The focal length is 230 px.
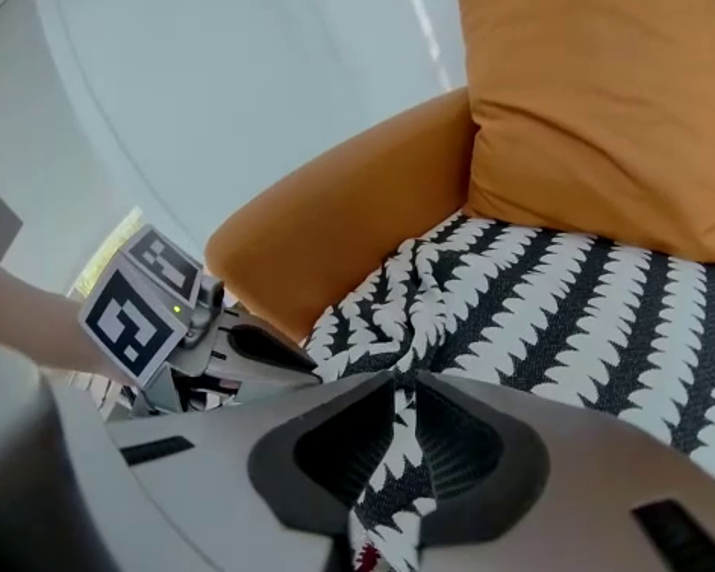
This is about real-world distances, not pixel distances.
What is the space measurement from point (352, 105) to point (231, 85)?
1.628ft

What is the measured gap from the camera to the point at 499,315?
7.08 inches

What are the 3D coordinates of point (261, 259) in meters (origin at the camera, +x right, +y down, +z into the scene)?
(-0.121, -0.031, 0.283)

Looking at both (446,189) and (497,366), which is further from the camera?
(446,189)

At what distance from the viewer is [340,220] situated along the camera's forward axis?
29.3 centimetres

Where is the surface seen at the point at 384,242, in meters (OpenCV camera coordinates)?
(0.038, -0.064, 0.331)

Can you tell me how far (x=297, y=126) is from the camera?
81.8 cm

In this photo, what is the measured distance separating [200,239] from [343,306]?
0.979 metres

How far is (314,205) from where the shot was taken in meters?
0.274

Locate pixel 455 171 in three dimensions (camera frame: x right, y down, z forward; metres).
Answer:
(0.150, -0.179, 0.308)

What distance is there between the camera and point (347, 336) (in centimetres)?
26.9

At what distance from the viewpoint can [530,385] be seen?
5.24 inches

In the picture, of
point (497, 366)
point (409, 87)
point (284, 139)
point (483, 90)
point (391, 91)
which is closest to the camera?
point (497, 366)

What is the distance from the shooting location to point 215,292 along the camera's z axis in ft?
0.650

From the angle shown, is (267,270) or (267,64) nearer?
(267,270)

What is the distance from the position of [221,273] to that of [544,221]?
0.395 metres

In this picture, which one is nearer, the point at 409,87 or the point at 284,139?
the point at 409,87

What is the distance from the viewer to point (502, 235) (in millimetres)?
239

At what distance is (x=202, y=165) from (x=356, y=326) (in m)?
0.977

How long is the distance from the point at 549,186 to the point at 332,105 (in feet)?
3.187

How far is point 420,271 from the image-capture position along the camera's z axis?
0.837 ft

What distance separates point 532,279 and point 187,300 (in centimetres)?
31.6

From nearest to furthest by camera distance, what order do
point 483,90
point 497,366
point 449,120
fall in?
point 497,366 → point 483,90 → point 449,120
